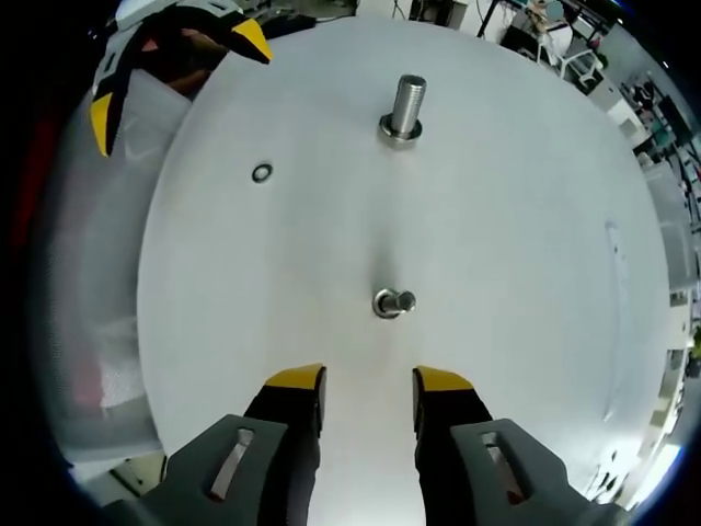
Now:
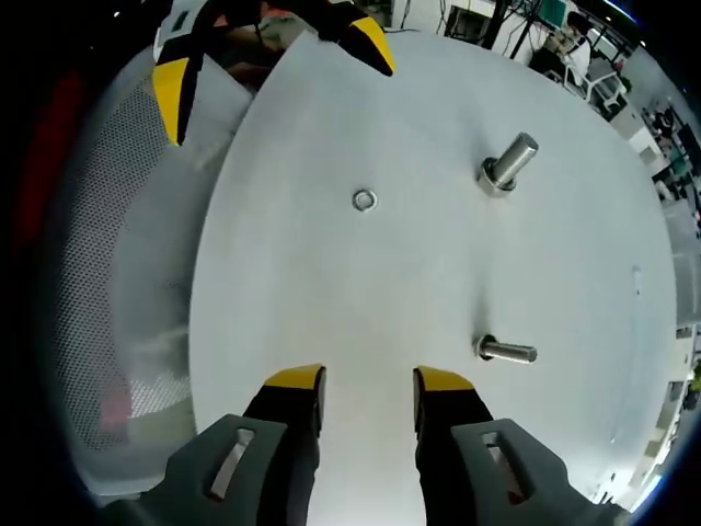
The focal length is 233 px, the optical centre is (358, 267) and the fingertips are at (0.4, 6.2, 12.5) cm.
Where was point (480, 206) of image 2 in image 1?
[381, 160]
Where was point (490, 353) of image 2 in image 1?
[392, 310]
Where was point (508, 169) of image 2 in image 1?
[405, 116]
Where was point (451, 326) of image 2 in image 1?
[347, 282]
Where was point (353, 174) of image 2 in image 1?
[256, 152]
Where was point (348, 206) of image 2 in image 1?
[248, 180]
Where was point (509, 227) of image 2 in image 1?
[417, 177]
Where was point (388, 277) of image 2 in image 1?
[281, 239]
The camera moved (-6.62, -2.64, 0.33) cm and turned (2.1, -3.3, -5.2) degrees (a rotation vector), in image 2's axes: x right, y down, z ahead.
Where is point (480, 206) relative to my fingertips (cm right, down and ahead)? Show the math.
Same point in image 1: (381, 160)
Lens distortion: too large to triangulate
Estimated depth: about 17.5 cm
Right of the camera: about 10.4 cm
Down from the camera: about -5.2 cm
Offset = (right, down, depth) - fingertips = (10.4, -5.2, 17.5) - (0.4, 6.2, 12.5) = (10.0, -11.4, 5.0) cm
Between the fingers? no
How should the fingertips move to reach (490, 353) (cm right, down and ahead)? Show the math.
Same point in image 1: (392, 310)
Lens distortion: too large to triangulate
Estimated depth: about 13.3 cm
Right of the camera: about 9.0 cm
Down from the camera: about 5.9 cm
Offset = (right, down, depth) - fingertips = (9.0, 5.9, 13.3) - (0.4, 6.2, 12.5) = (8.6, -0.3, 0.8) cm
Between the fingers? no
